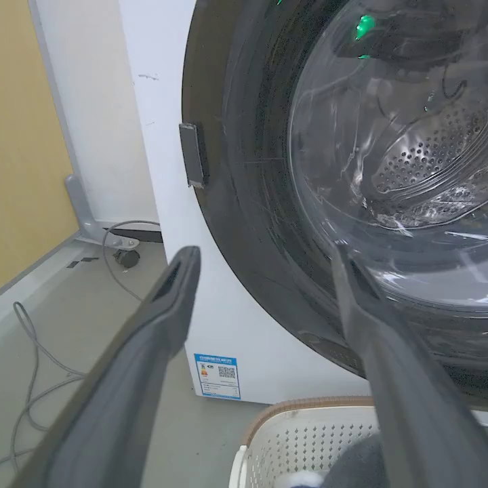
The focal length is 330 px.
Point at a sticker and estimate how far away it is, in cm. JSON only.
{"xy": [217, 375], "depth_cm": 54.1}
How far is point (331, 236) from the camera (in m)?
0.392
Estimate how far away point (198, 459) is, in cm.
52.0
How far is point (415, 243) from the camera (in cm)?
40.0
